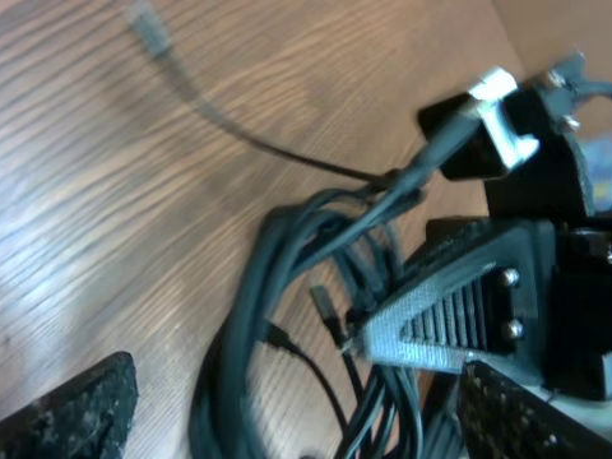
I need to know: is the spot at x=531, y=362 over 0.12 m from the camera? Reply YES or NO.
YES

Could you estimate how far the spot at x=492, y=93 is from the camera? Roughly is fine.
0.17 m

Measure the straight-line distance from the spot at x=349, y=379 to the spot at x=531, y=362. Roughly is fine.
0.23 m

Tell me which of the spot at x=143, y=429 and the spot at x=349, y=379 is more distant from the lens.
The spot at x=349, y=379

